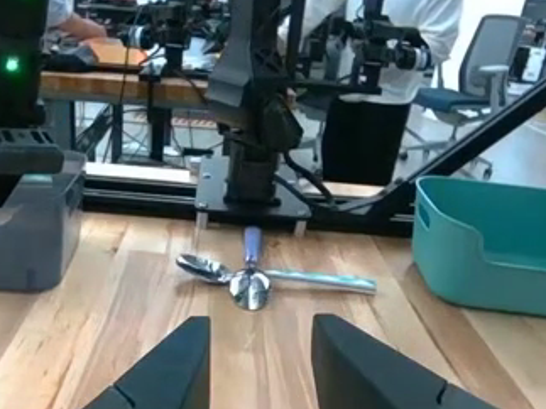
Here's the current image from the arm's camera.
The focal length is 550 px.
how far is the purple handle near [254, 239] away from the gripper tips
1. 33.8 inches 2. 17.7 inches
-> 2.
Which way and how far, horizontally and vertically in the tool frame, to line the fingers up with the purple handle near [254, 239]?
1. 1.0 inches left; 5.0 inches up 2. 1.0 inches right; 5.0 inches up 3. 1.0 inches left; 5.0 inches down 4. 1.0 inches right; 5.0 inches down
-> 4.
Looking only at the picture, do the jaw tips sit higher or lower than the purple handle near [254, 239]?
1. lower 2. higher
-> 1.
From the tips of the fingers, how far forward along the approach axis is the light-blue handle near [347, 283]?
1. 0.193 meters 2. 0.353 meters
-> 2.
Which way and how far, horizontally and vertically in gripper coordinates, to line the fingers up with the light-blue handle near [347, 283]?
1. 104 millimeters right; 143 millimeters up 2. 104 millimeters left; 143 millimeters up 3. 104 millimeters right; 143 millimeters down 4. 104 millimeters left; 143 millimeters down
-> 3.
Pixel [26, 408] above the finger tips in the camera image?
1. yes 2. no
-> 2.
